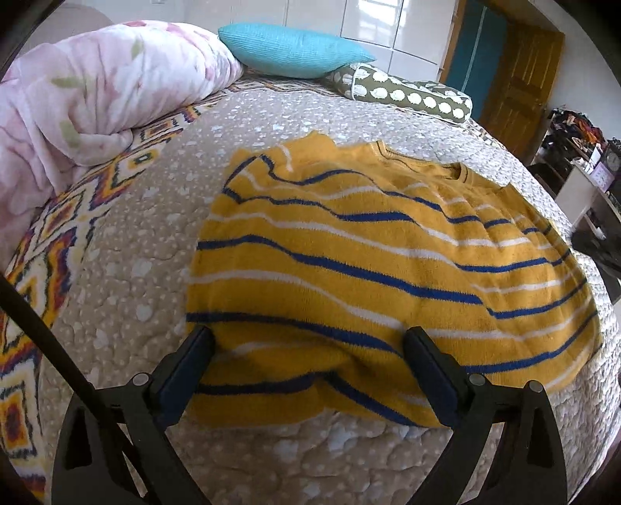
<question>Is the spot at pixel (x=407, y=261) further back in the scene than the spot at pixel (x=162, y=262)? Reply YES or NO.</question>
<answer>NO</answer>
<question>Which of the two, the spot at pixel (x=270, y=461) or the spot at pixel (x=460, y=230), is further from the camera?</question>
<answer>The spot at pixel (x=460, y=230) is deeper.</answer>
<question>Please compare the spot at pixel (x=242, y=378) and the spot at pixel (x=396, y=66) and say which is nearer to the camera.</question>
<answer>It's the spot at pixel (x=242, y=378).</answer>
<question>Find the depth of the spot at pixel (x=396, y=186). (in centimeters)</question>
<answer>Roughly 16.8 cm.</answer>
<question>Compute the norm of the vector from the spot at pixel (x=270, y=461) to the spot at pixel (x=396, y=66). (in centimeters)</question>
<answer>219.6 cm or so.</answer>
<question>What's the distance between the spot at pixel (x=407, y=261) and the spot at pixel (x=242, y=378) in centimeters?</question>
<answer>Just about 9.8 cm.</answer>
